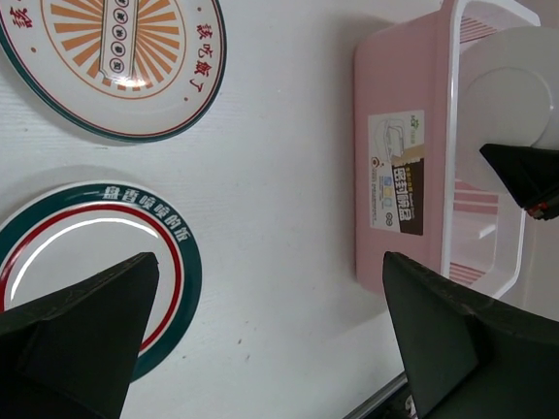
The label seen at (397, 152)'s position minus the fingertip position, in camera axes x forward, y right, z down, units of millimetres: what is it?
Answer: (319, 148, -98)
